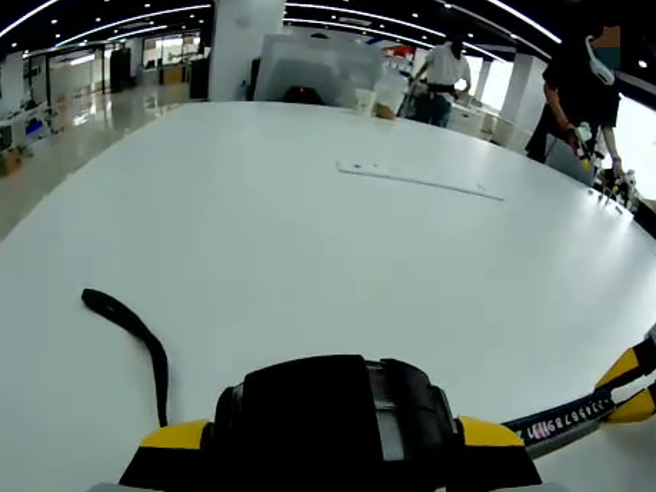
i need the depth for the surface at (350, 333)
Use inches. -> 7.8
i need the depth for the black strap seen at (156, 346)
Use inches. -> 6.1
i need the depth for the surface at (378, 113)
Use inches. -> 33.6
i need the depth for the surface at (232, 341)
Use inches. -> 7.0
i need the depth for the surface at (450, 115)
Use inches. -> 102.5
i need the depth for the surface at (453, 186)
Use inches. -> 18.5
